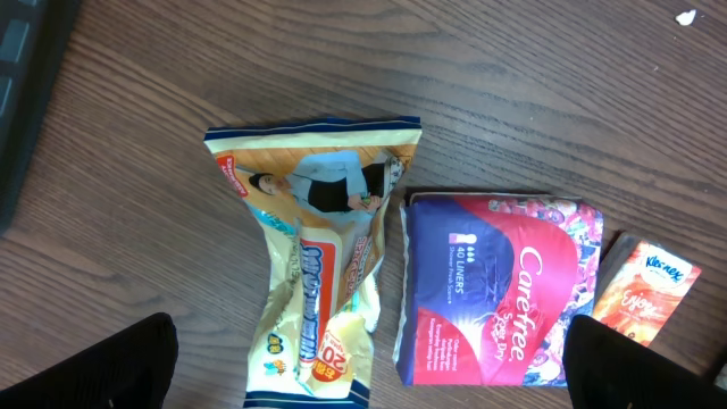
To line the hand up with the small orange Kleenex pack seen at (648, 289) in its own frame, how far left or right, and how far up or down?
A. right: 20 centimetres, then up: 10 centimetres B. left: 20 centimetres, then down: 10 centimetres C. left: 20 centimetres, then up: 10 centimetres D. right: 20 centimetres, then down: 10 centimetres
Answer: D
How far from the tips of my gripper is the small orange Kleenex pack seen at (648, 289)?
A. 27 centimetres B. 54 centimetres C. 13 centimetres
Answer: A
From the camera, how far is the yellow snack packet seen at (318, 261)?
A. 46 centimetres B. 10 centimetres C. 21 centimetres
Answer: C
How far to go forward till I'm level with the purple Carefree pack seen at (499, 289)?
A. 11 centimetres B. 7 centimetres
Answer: A
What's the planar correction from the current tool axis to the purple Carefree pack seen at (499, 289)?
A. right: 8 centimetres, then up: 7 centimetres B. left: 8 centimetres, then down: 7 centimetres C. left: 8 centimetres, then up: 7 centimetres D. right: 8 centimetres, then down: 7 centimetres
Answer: D
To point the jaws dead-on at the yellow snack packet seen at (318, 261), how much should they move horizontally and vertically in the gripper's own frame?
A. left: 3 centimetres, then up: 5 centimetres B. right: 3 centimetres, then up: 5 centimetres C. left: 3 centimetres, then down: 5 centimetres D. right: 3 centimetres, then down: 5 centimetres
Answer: C
